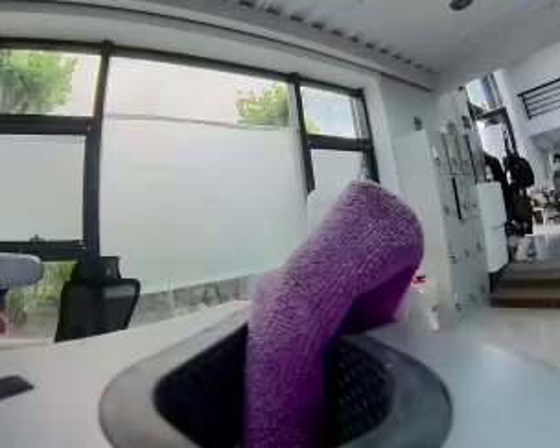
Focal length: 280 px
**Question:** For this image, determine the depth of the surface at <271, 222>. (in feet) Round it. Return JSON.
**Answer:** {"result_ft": 8}

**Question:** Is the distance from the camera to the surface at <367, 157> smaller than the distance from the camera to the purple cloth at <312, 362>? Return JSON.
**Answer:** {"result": false}

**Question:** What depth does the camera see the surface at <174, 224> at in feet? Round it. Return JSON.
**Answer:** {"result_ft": 6}

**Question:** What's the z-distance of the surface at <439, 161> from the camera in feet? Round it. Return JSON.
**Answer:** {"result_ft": 8}

